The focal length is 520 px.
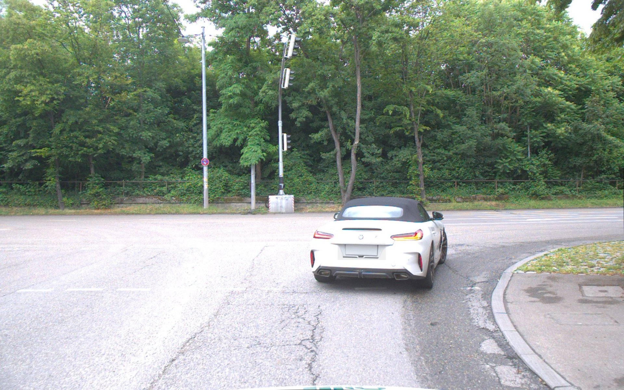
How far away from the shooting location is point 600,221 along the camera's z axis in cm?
1986

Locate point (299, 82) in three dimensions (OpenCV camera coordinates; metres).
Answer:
(-1.06, -6.32, 31.84)

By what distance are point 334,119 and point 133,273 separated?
83.5 feet

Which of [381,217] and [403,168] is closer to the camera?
[381,217]

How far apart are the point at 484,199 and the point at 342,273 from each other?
2625cm

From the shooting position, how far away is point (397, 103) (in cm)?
3464

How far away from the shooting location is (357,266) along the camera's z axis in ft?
23.9

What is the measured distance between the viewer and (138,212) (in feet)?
95.7

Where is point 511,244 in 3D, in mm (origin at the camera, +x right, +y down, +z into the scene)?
(4950, 1277, 13401)

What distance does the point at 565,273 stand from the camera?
851cm

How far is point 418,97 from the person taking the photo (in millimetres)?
30094

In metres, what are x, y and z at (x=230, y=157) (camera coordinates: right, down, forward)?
(-5.52, -2.11, 33.67)

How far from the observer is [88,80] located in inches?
1061

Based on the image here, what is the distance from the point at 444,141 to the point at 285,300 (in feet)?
88.4

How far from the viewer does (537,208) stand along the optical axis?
30.1m

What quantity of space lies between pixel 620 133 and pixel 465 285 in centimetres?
3139

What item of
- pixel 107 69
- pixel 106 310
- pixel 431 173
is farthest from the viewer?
pixel 431 173

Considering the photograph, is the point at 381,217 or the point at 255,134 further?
the point at 255,134

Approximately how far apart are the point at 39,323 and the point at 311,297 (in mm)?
3394

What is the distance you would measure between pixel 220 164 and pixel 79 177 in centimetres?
920

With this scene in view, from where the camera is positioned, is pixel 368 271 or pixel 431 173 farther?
pixel 431 173

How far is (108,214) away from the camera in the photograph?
29.0m

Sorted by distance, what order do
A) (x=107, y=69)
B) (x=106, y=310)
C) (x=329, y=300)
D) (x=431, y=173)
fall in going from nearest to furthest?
(x=106, y=310) → (x=329, y=300) → (x=107, y=69) → (x=431, y=173)
